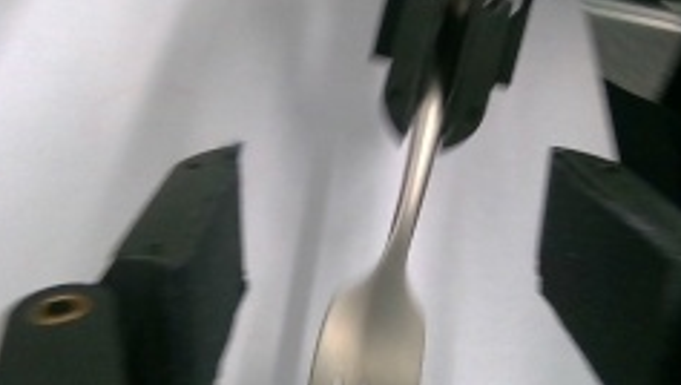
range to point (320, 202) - 8.2 in
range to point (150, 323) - 2.8 in
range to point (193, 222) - 3.1 in
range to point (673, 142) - 12.8 in
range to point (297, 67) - 9.3 in
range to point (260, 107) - 8.8 in
